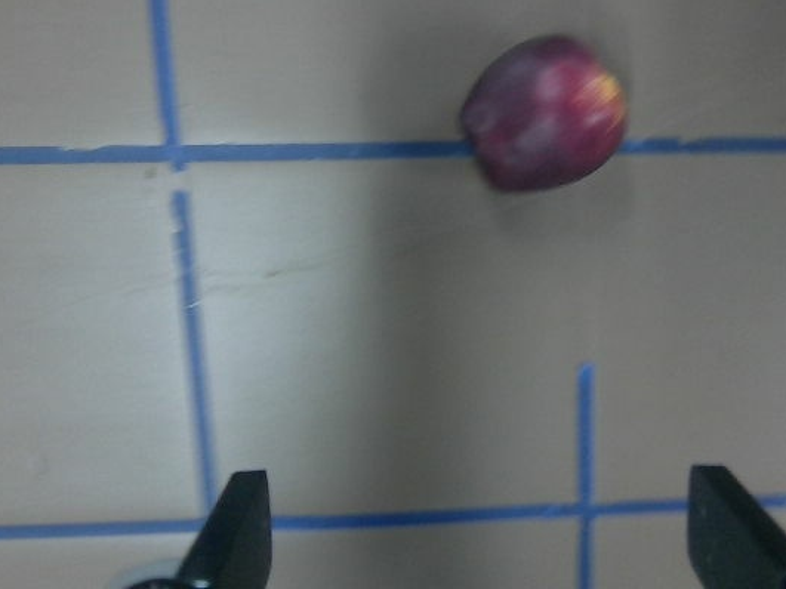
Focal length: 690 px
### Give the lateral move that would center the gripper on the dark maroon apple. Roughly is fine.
right 52 mm

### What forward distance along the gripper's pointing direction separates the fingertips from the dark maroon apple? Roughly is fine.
about 225 mm

